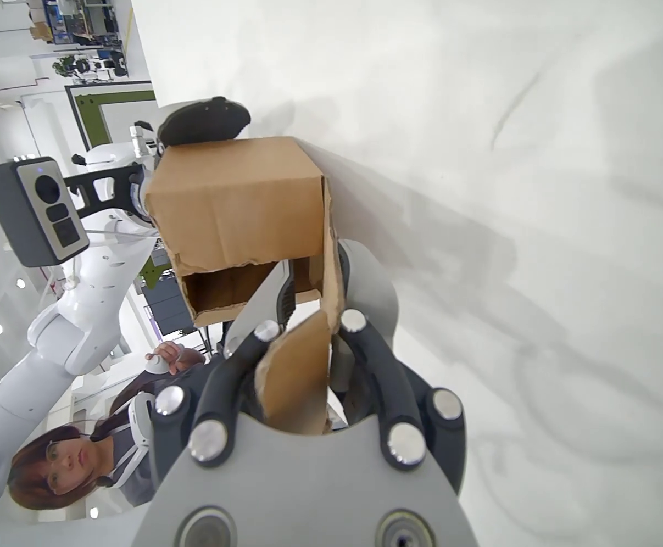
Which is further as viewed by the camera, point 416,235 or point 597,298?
point 416,235

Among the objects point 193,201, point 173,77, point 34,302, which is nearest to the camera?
point 193,201

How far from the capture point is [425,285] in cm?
13.5

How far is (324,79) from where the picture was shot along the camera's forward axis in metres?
0.14

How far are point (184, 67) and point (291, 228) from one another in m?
0.33

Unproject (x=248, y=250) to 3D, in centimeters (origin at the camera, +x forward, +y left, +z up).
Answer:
(13.5, 4.4, 1.2)

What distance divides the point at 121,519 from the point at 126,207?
405 millimetres

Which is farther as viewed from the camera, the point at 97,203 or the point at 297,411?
the point at 97,203

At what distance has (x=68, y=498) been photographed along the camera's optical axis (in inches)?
21.67

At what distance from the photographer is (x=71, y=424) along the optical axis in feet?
2.14

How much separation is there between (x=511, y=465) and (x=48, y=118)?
6.88 metres

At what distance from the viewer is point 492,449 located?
0.463 ft

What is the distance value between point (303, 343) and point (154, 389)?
0.95m

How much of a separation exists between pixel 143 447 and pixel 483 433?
0.87 m

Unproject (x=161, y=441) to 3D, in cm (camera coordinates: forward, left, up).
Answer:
(6.1, 4.2, -4.1)

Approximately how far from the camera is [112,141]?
2.404ft

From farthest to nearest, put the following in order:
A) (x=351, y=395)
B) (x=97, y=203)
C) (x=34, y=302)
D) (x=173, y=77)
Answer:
(x=34, y=302) > (x=173, y=77) > (x=97, y=203) > (x=351, y=395)

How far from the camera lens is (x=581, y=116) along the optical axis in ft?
0.22

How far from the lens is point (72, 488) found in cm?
55.7

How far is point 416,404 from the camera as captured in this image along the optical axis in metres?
0.07

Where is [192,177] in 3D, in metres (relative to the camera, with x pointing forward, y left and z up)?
(0.122, 0.070, 0.048)

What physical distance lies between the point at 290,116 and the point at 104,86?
3.103 ft

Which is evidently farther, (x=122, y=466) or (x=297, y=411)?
(x=122, y=466)
